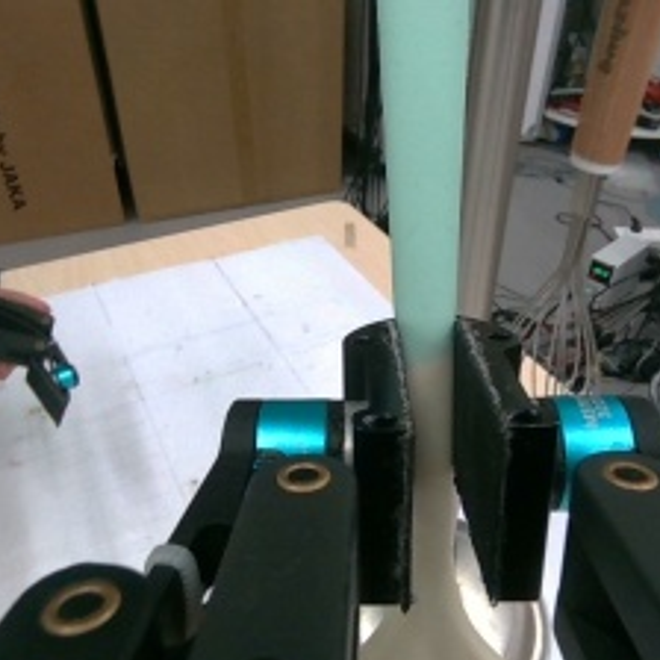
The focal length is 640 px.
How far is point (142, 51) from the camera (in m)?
1.849
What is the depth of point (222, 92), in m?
2.011
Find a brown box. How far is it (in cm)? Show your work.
Position in the image: (222, 66)
Endpoints: (116, 110), (340, 110)
Span in pixels = 340 - 116 = 224 px
Physical span: about 73.3 cm
Distance from the camera = focal length * physical span / span in pixels = 640 * 73.3 / 224 = 209.4 cm
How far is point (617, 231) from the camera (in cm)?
219.7
